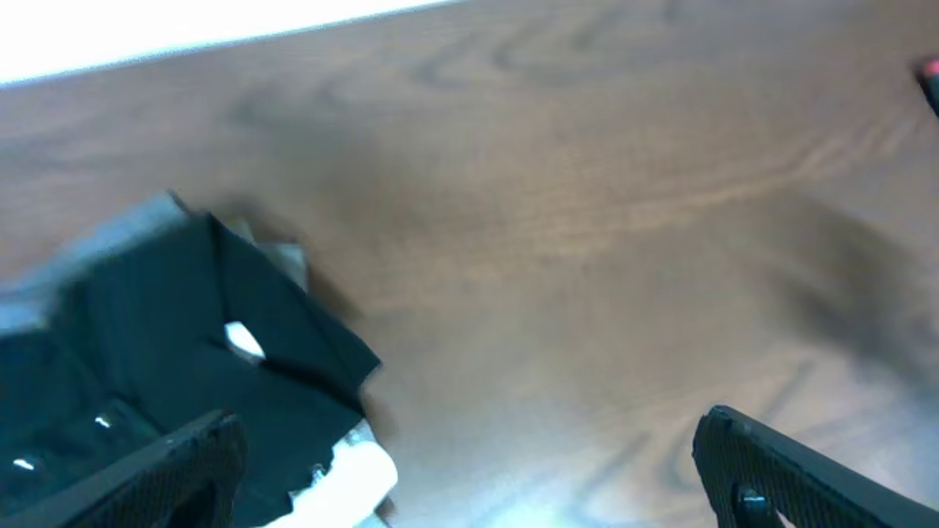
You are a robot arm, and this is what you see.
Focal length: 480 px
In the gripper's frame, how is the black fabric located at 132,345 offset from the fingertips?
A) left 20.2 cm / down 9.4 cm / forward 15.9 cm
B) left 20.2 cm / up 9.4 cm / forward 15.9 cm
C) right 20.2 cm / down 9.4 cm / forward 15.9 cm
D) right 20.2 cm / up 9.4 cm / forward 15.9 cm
A
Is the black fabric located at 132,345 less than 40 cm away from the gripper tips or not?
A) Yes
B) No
A
